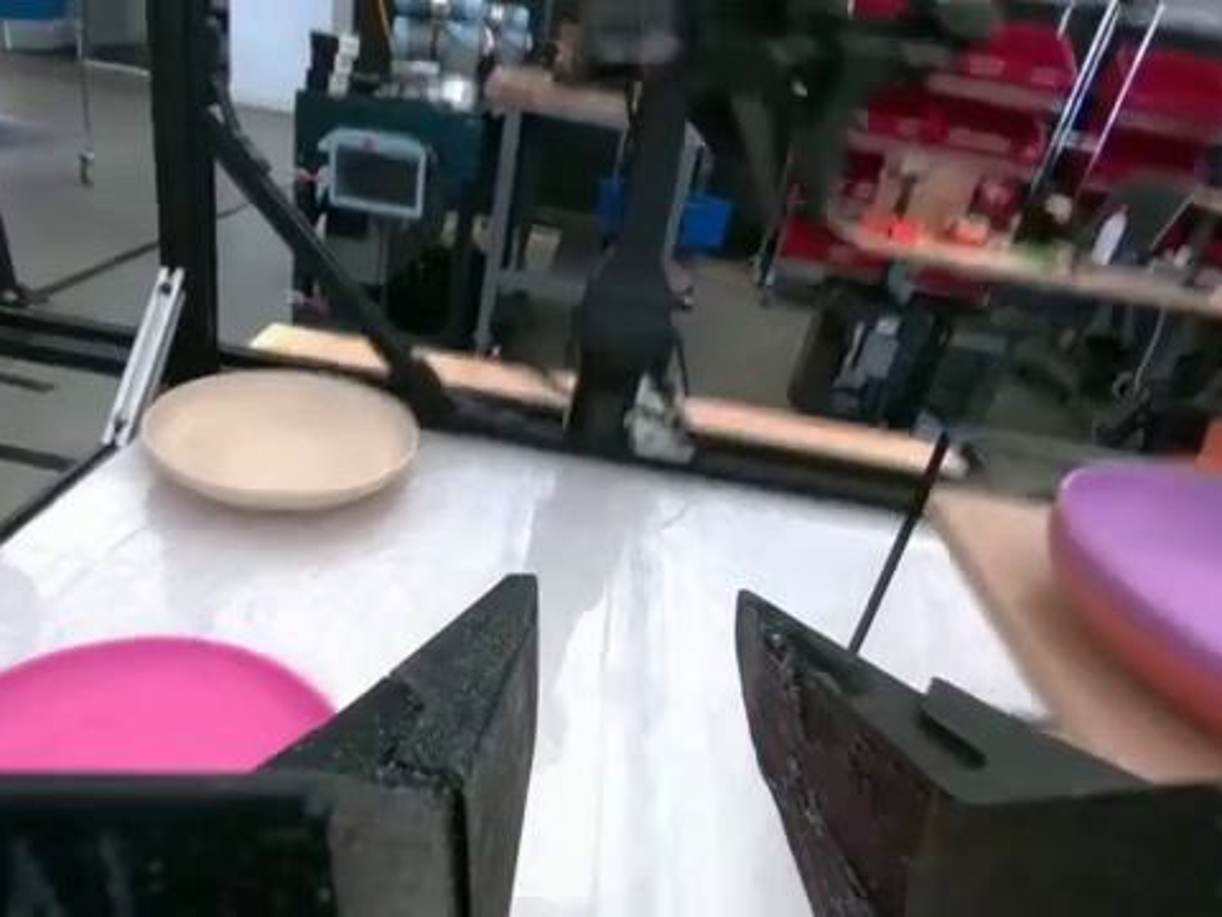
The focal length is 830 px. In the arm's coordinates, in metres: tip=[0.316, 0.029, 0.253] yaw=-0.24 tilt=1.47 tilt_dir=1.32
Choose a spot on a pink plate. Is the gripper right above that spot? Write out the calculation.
Pink plate: at (148, 704)
Where the gripper would land: below the picture
Offset right in the picture ≈ -0.163 m
Offset up in the picture ≈ 0.203 m
Picture right, in the arm's axes = (cos(yaw), sin(yaw)) = (cos(-0.24), sin(-0.24)) = (0.971, -0.238)
Picture up, in the arm's axes = (-sin(yaw), cos(yaw)) = (0.238, 0.971)
Move = offset right × picture right + offset up × picture up = -0.163 × (0.971, -0.238) + 0.203 × (0.238, 0.971) = (-0.110, 0.236) m
New position = tip + move = (0.316, 0.029) + (-0.110, 0.236) = (0.206, 0.265) m
Length of the move = √((-0.110)² + 0.236²) = 0.260 m
Lined up (within 0.02 m)? 0.260 ≥ 0.02, so no
